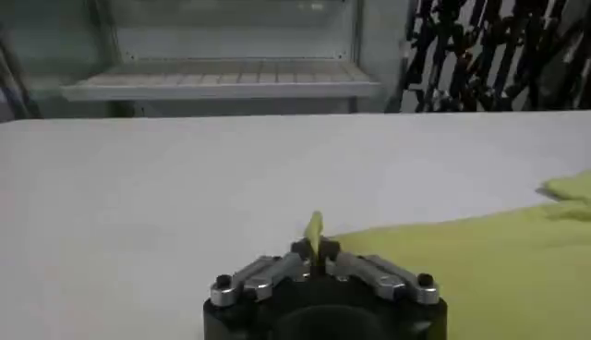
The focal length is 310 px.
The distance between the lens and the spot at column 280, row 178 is 325 mm.
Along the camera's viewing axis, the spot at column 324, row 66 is 1105 mm out.
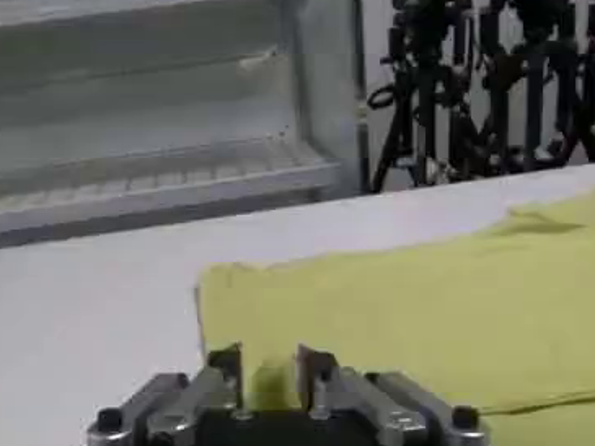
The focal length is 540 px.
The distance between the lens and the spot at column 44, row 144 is 1295 mm.
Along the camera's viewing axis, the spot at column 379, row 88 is 1500 mm out.
